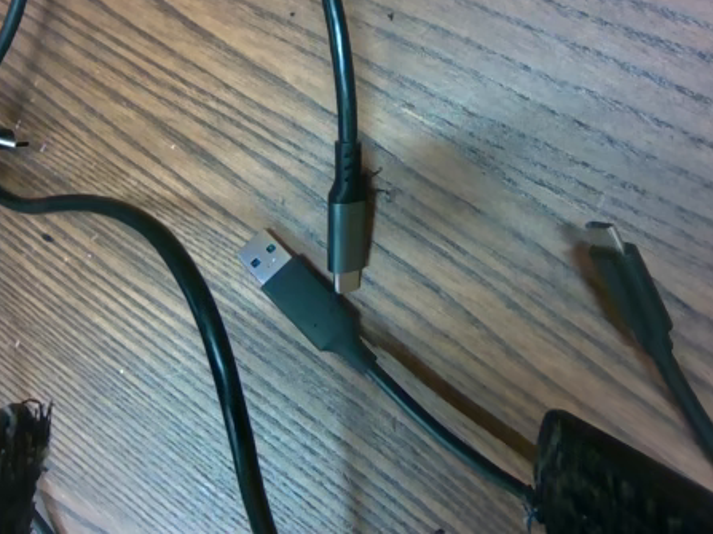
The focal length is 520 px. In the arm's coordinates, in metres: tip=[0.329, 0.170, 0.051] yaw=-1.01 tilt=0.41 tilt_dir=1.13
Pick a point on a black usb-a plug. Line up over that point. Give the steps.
Black usb-a plug: pixel (307, 300)
Spot straight below the gripper: (339, 354)
Error right in the image ≈ -0.009 m
Error up in the image ≈ 0.014 m
Image right, in the arm's axes = (cos(yaw), sin(yaw)) = (cos(-1.01), sin(-1.01)) = (0.532, -0.847)
Image up, in the arm's axes = (-sin(yaw), cos(yaw)) = (0.847, 0.532)
Move = error right × image right + error up × image up = -0.009 × (0.532, -0.847) + 0.014 × (0.847, 0.532) = (0.007, 0.015) m
Target = tip + move = (0.329, 0.170) + (0.007, 0.015) = (0.336, 0.185) m
Length of the move = √(0.007² + 0.015²) = 0.017 m
Already lined up (within 0.02 m)? 0.017 < 0.02, so yes
